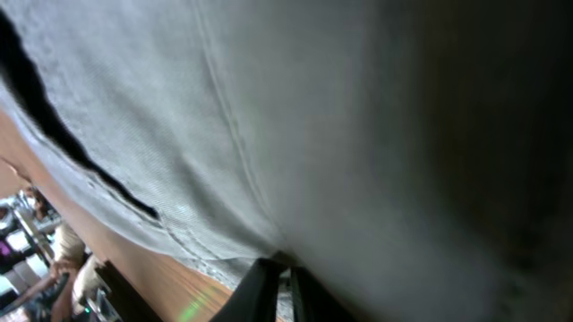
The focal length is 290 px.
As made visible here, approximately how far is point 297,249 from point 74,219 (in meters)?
0.472

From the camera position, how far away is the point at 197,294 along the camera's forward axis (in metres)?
0.199

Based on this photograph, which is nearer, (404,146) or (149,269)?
(404,146)

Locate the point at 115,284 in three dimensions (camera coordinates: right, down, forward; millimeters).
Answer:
(-220, 163, 375)

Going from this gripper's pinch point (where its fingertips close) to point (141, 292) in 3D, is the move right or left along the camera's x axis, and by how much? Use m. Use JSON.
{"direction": "left", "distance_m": 0.165}

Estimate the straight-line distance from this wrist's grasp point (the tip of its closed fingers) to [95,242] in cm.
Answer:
40.9

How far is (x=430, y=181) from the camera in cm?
5.7

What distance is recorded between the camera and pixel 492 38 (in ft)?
0.142

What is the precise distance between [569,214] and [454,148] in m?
0.020

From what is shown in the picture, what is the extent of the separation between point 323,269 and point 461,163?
49 millimetres

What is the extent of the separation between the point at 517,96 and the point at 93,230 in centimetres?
43.1

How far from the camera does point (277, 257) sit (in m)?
0.094

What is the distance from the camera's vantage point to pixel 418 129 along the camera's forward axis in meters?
0.054

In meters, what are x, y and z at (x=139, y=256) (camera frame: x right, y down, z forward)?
(-0.133, 0.088, 0.264)

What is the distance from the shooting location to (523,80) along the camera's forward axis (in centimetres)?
4.4

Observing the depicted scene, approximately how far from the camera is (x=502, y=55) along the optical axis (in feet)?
0.143

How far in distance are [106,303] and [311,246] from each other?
393mm

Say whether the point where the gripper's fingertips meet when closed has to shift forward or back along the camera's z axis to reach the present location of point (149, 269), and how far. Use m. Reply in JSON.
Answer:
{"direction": "forward", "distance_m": 0.165}

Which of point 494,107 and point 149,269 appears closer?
point 494,107

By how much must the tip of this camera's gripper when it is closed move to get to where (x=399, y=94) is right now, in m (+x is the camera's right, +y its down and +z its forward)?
(0.021, -0.047, -0.042)

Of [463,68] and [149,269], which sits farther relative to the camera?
[149,269]

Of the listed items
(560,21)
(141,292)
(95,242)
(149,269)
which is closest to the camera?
(560,21)

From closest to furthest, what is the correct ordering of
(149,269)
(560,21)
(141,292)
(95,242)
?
1. (560,21)
2. (149,269)
3. (141,292)
4. (95,242)

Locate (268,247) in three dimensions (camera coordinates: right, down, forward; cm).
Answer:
(-0.5, 2.8, 9.4)

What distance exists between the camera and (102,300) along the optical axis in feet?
1.210

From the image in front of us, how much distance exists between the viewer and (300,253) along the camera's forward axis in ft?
0.284
